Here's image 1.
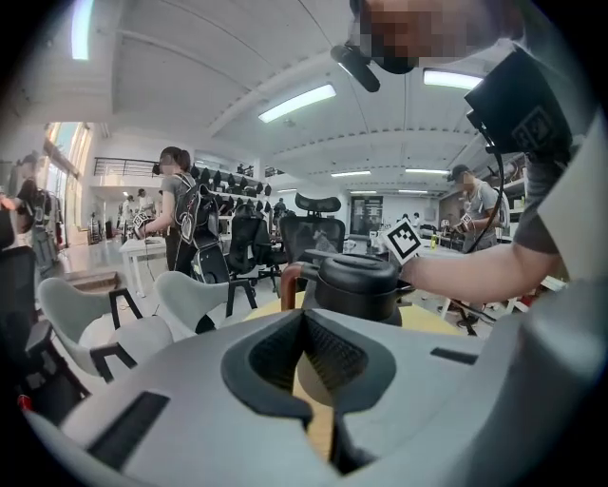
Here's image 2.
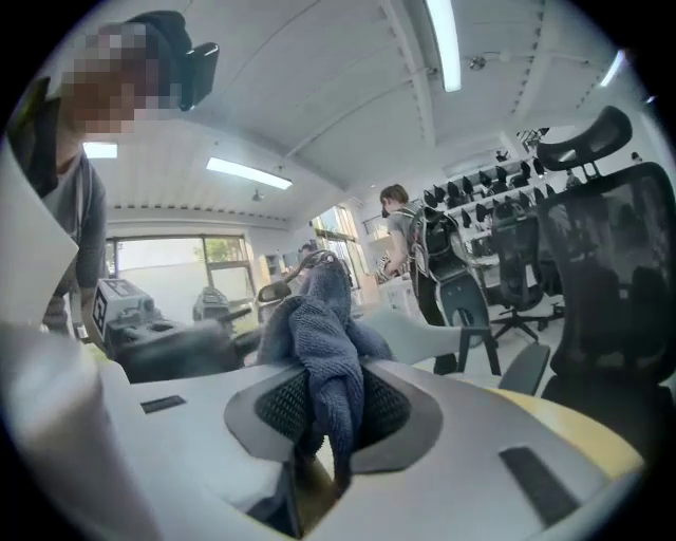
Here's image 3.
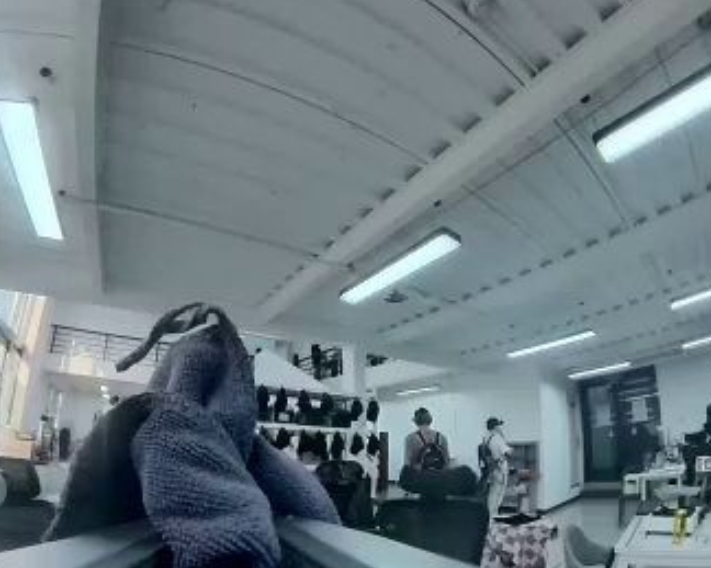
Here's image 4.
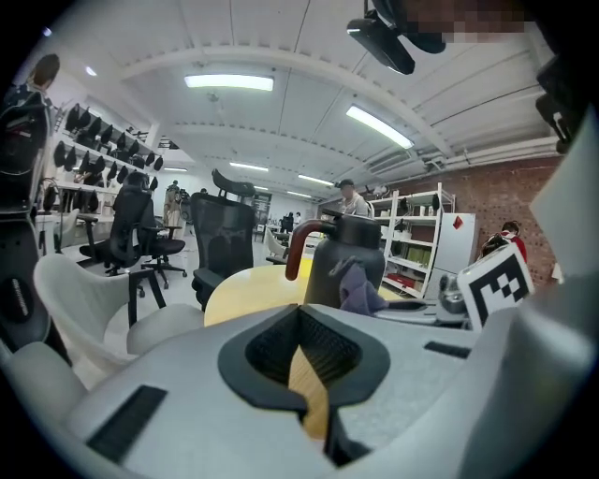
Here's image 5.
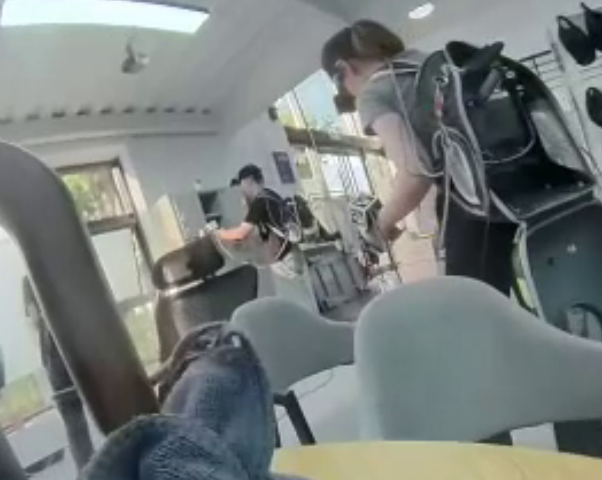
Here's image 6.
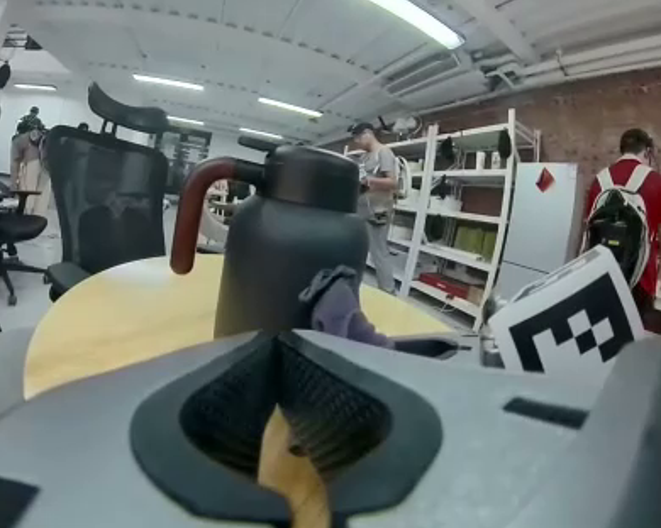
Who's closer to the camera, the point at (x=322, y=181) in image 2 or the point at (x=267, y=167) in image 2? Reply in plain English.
The nearer one is the point at (x=267, y=167) in image 2.
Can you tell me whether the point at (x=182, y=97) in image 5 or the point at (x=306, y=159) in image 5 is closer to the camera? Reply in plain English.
Pretty sure it's the point at (x=182, y=97) in image 5.
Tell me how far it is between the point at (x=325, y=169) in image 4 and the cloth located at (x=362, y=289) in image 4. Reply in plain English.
Estimated: 475.8 centimeters.
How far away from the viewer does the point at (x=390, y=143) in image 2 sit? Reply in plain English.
The camera is 216.5 centimeters from the point at (x=390, y=143) in image 2.
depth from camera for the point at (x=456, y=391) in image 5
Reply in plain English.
Estimated at 51.0 centimeters.
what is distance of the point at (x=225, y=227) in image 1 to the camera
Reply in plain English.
I'd say 252.0 centimeters.
